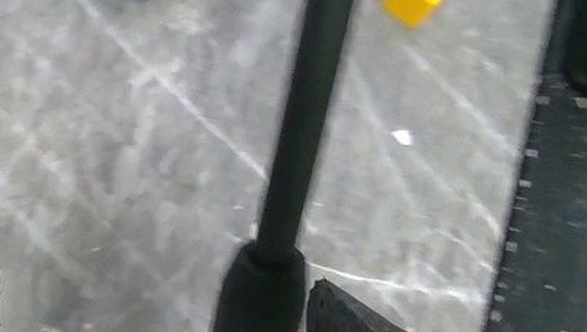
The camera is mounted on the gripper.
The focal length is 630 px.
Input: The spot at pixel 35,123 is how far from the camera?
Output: 29.6 cm
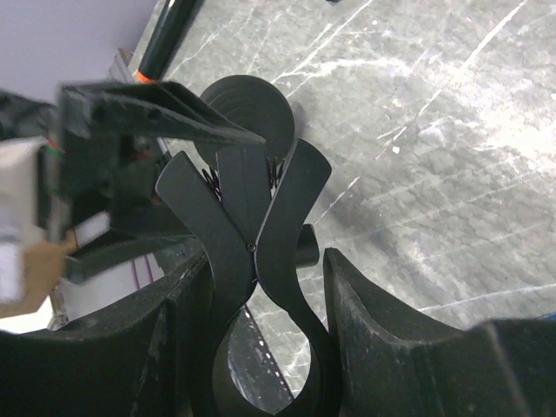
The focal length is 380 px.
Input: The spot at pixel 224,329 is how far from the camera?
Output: 11.6 cm
